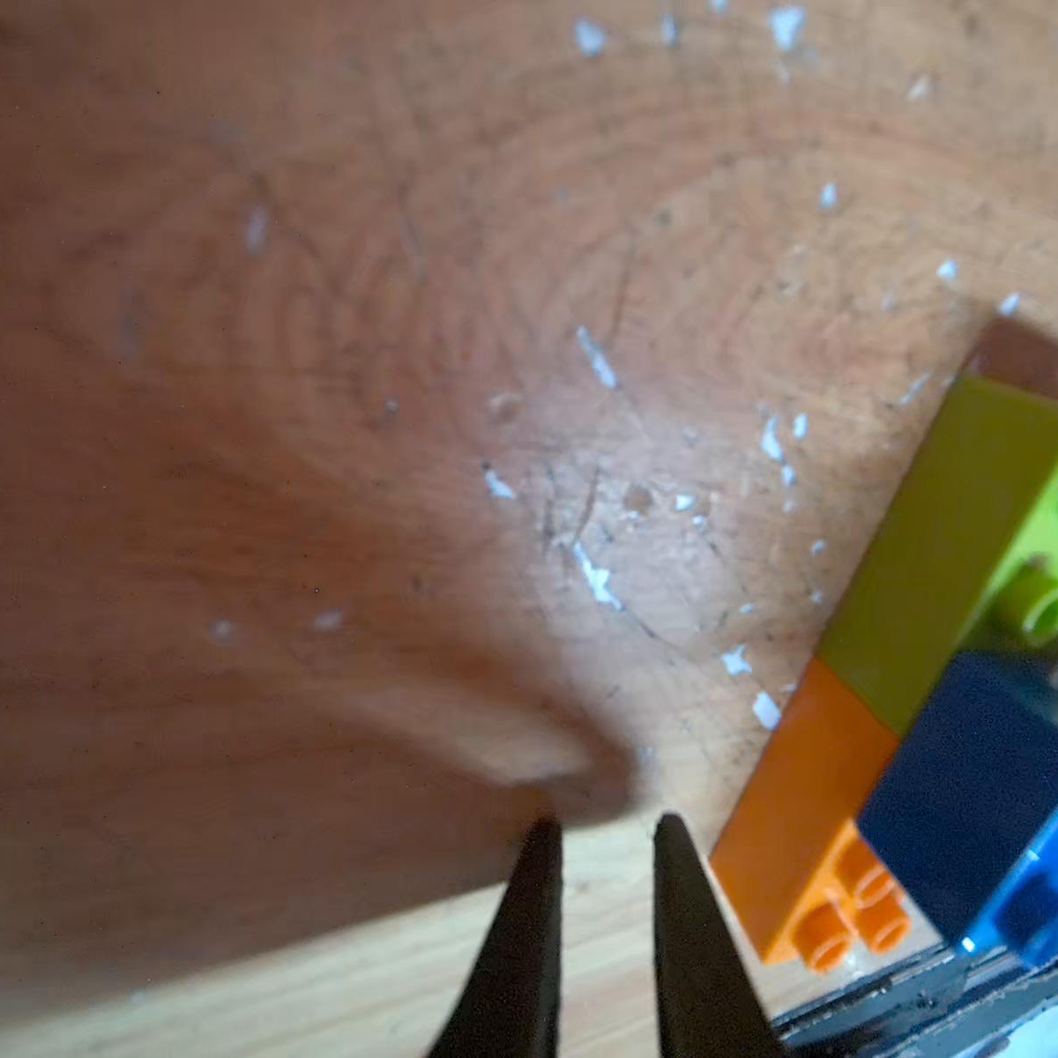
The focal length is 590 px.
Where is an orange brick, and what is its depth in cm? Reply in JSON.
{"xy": [811, 890], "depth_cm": 10.5}
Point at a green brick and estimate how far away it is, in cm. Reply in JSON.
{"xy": [1034, 497], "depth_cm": 7.9}
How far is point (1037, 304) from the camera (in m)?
0.088
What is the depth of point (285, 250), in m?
0.050
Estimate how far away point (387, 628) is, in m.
0.069
